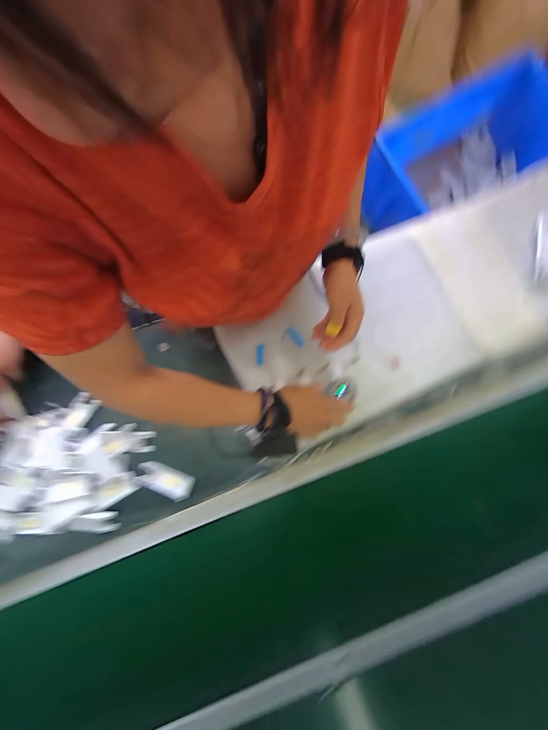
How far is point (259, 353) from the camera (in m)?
0.555
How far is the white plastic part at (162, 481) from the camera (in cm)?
52.9
